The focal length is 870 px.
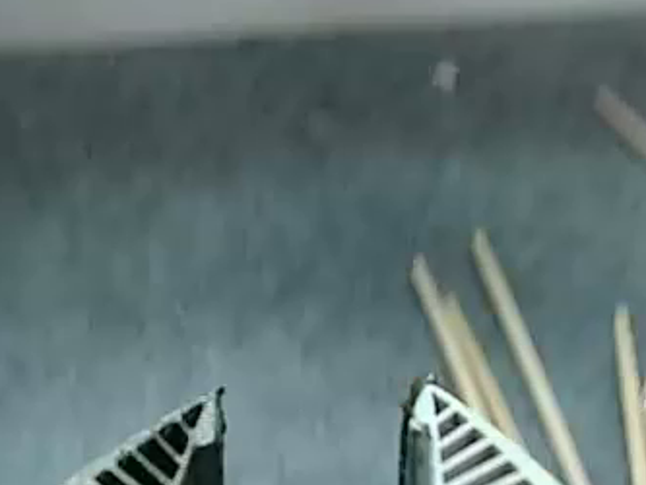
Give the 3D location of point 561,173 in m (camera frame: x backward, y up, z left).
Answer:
(-0.383, 0.029, -0.102)

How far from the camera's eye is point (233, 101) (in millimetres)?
418

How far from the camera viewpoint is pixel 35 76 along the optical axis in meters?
0.435

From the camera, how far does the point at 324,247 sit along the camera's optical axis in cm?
35.8

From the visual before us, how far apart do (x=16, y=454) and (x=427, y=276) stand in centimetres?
16.7

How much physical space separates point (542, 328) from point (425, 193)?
80mm

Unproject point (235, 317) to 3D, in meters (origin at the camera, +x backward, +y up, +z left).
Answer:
(-0.335, -0.029, 0.034)

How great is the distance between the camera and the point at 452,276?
34.7cm

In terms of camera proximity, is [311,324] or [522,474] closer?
[522,474]

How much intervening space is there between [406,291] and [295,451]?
80 mm

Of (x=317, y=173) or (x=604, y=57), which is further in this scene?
(x=604, y=57)

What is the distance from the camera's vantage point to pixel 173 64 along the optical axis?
43.8cm

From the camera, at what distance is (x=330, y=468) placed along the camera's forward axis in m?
0.294

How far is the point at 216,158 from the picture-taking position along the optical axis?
1.290 feet

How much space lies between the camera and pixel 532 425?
0.304 meters

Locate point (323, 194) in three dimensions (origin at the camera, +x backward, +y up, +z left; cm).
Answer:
(-37.7, 2.0, 0.0)

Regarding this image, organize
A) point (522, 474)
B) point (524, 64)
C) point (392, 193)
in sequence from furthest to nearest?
point (524, 64)
point (392, 193)
point (522, 474)

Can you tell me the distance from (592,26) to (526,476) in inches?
15.11

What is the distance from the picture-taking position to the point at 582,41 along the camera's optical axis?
0.442m

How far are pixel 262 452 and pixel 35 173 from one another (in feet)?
0.577

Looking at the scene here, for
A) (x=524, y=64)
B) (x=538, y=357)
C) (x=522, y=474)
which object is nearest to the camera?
(x=522, y=474)

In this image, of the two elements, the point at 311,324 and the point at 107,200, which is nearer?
the point at 311,324

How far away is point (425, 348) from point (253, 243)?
3.32 inches
